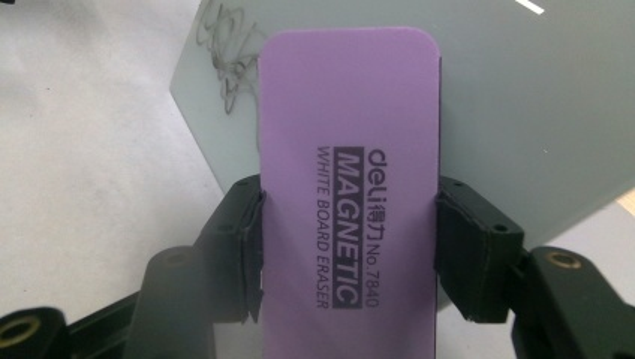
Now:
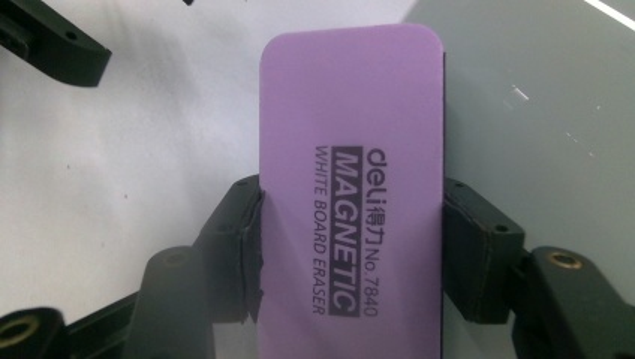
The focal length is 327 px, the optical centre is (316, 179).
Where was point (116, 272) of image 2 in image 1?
[42, 131]
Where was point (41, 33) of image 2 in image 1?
moved
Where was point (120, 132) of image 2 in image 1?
[40, 51]
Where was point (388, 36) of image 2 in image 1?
moved
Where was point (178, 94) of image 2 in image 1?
[90, 29]
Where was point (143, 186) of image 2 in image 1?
[61, 84]
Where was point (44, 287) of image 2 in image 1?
out of view
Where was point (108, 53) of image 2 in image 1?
moved
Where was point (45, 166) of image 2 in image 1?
out of view
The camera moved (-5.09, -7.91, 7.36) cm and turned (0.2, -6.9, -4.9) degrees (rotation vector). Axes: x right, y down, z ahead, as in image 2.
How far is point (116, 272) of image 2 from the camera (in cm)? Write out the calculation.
In image 1: (42, 131)
Lens distortion: small
With the camera's turn undone = (42, 131) rotated by (-0.2, 6.9, 4.9) degrees = (108, 117)
Parallax in y = 117 - 272 = -155 px
Pixels from centre = 117 - 179 = -62 px
Depth = (focal length × move down - pixels from centre × move ahead) / parallax = (327 × (-7.91) - (-62) × 7.36) / (-155) = (-2586.57 - (-456.32)) / (-155) = -2130.25 / (-155) = 13.7 cm
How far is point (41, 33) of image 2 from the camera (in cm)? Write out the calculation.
In image 1: it moved, so can't triangulate
Estimated depth ≈ 11.1 cm
